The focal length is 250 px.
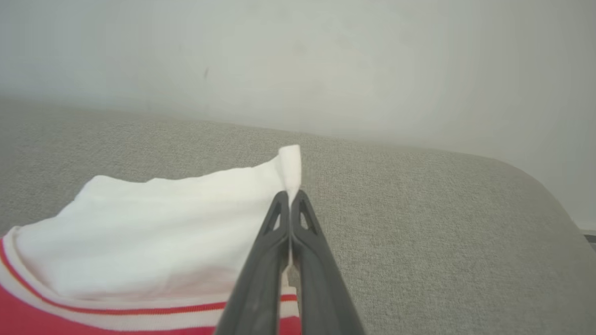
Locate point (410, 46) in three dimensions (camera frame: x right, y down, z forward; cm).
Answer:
(16.0, -17.1, 36.0)

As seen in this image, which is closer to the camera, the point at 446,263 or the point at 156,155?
the point at 446,263

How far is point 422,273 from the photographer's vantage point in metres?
0.179

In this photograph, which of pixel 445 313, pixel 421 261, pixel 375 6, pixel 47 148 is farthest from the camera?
pixel 375 6

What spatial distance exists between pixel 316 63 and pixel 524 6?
277 mm

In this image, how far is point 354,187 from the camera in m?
0.247

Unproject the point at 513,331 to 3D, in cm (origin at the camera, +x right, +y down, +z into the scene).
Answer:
(15.1, 11.4, 15.1)

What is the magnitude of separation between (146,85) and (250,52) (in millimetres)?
201

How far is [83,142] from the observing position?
280 millimetres

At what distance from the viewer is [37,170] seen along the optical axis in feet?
0.774

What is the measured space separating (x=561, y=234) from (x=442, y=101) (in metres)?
0.249

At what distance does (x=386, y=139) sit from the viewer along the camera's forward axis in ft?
1.509

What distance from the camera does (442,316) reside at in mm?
156

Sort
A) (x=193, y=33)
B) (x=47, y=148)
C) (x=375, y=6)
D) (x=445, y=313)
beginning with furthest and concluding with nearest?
(x=193, y=33), (x=375, y=6), (x=47, y=148), (x=445, y=313)

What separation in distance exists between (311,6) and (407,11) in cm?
12.7

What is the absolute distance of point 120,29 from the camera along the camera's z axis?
1.259 feet

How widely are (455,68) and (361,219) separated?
0.306 meters

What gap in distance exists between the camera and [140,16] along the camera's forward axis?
37.0cm

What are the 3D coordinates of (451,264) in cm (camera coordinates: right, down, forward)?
(12.4, 7.8, 18.7)

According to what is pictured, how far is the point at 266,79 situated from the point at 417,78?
235 millimetres

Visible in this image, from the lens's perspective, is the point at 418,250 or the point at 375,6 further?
the point at 375,6

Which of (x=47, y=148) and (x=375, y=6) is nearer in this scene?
(x=47, y=148)

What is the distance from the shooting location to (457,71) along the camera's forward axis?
373mm
